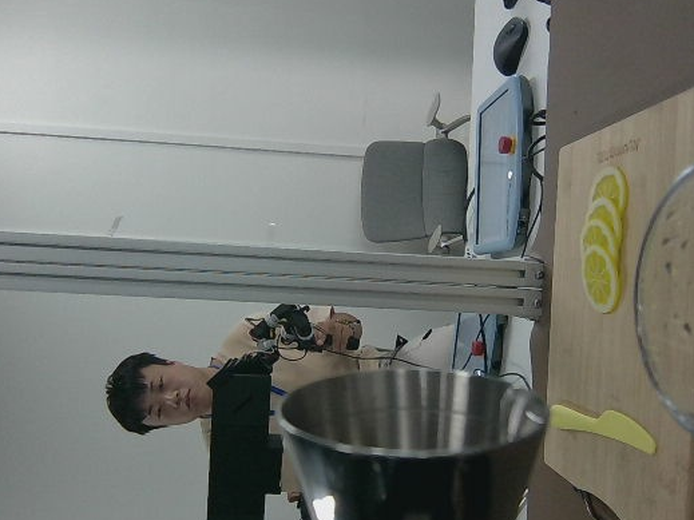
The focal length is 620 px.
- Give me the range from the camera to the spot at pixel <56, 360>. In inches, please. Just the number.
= 99.4
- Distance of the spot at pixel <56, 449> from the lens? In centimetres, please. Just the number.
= 249.6
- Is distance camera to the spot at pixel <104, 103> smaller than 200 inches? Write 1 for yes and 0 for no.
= 1
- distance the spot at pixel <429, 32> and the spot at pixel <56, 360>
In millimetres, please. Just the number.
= 2098
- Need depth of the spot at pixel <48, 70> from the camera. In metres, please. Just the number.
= 2.596
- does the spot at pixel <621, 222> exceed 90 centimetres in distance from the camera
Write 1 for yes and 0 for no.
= 0
